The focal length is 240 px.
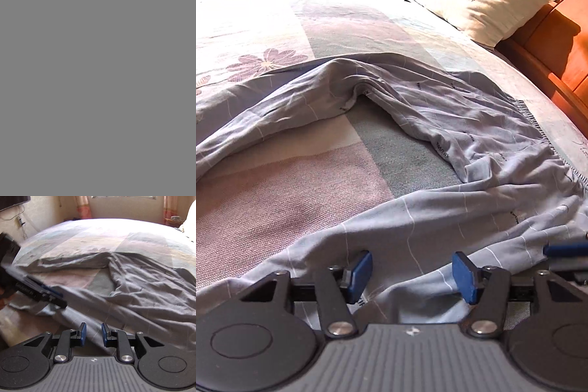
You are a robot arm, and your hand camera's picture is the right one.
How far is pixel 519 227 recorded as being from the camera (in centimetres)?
23.5

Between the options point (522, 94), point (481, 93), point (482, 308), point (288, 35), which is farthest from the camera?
point (522, 94)

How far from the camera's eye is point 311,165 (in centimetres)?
19.6

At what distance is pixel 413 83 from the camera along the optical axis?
0.31m

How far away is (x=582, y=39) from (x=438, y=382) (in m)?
0.95

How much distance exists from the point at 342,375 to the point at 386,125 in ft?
0.77

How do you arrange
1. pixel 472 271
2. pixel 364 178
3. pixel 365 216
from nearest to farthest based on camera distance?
pixel 472 271, pixel 365 216, pixel 364 178

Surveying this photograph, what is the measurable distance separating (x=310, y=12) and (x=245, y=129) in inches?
16.22

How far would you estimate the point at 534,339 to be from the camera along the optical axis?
4.9 centimetres

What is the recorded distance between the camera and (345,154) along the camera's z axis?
215 millimetres

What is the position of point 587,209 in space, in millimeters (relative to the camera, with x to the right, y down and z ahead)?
(318, 22, 305)

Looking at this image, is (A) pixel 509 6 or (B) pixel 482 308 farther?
(A) pixel 509 6

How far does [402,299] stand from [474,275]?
6.8 cm

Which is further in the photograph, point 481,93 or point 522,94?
point 522,94

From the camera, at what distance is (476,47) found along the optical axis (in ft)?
2.05

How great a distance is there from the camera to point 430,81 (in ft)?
1.06

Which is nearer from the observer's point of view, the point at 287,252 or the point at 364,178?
the point at 287,252

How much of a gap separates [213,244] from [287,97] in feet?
0.45

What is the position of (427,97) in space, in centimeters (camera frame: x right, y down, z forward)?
(4.5, -12.9, 29.9)

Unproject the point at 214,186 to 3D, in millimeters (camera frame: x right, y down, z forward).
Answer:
(-138, -8, 152)

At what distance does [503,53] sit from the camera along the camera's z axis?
73.6 centimetres

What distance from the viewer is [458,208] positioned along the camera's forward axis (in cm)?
19.5

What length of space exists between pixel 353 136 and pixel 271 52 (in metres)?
0.20
